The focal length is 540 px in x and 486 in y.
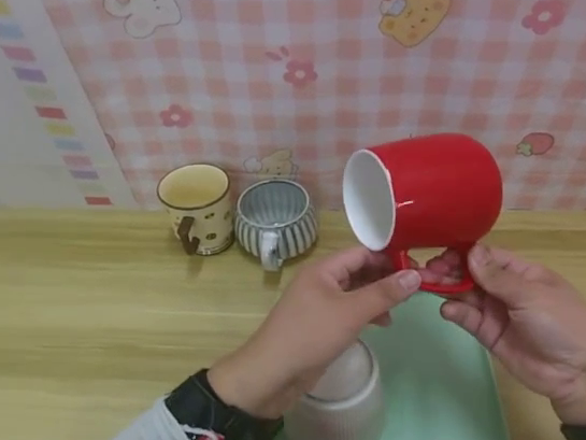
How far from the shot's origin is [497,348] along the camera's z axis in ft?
1.270

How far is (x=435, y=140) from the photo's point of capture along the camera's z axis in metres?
0.363

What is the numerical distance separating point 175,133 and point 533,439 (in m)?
0.507

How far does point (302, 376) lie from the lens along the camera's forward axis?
0.346 metres

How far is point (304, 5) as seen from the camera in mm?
493

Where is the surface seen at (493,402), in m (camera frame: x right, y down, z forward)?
(0.187, 0.189, 0.499)

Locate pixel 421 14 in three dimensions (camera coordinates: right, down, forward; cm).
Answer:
(12.0, -21.5, 49.9)

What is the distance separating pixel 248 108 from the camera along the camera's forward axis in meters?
0.593

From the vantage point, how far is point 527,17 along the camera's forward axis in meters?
0.484

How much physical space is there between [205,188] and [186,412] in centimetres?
33.2

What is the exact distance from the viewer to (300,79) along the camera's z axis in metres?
0.552

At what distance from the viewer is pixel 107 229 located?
2.286 ft

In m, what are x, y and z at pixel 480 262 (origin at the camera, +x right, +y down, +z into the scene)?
(0.134, 0.033, 0.382)

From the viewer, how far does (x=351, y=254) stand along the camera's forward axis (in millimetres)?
392

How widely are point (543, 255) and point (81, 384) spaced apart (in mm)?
553
